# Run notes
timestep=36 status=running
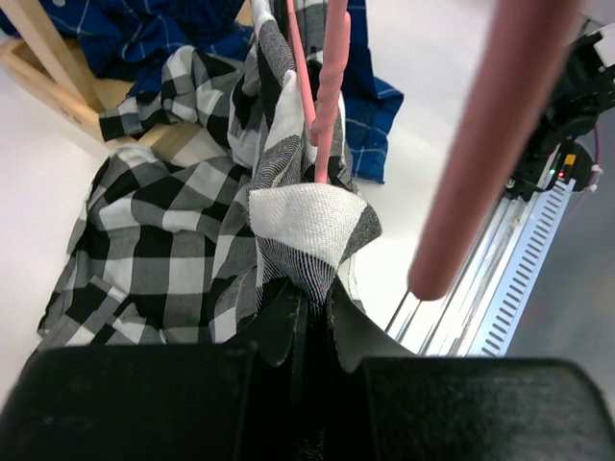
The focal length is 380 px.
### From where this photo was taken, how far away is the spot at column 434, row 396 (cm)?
3.1 centimetres

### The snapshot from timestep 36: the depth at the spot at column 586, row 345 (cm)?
44.0 centimetres

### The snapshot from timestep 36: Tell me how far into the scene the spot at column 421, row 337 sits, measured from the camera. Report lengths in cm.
42.6 centimetres

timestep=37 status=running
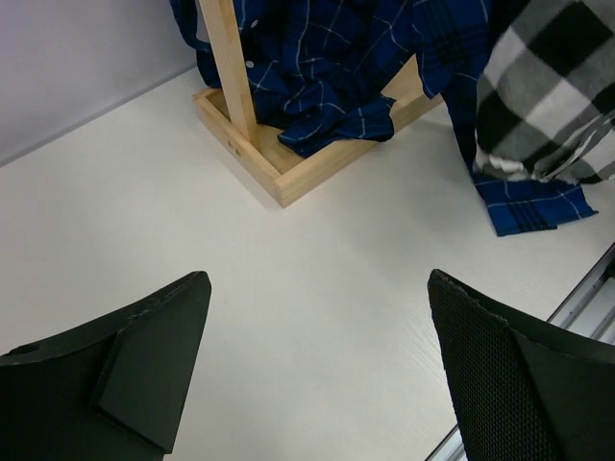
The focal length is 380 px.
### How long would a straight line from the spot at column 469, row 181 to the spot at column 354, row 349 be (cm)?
30.2 centimetres

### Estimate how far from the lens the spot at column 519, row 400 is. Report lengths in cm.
8.0 centimetres

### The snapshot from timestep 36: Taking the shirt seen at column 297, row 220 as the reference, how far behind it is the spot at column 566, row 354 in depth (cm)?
31.9 centimetres

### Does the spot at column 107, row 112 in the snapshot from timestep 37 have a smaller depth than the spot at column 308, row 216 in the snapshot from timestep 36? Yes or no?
No

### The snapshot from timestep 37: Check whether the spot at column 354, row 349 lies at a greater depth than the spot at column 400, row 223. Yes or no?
No

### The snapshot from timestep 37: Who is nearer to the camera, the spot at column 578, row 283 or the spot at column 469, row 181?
The spot at column 578, row 283

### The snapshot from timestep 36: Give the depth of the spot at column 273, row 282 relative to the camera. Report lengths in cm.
12.6 centimetres

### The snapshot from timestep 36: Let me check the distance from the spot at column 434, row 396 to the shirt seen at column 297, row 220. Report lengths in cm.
8.6 centimetres

